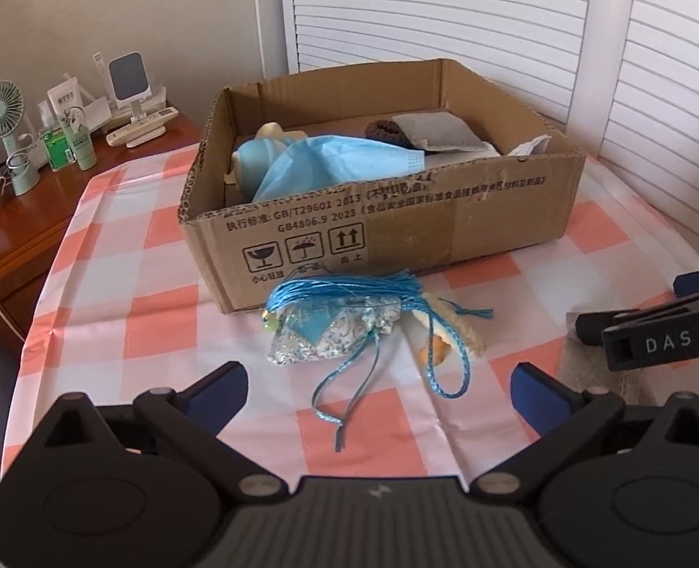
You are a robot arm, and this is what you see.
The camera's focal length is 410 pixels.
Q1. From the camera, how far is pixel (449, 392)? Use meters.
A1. It's 0.21 meters away.

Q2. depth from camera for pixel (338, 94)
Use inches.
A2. Somewhere near 16 inches.

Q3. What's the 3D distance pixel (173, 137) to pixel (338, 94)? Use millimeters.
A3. That's roughly 343 millimeters.

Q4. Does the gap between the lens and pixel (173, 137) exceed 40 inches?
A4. nope

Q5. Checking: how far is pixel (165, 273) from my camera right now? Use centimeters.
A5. 29 centimeters from the camera.

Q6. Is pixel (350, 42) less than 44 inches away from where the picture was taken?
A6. yep

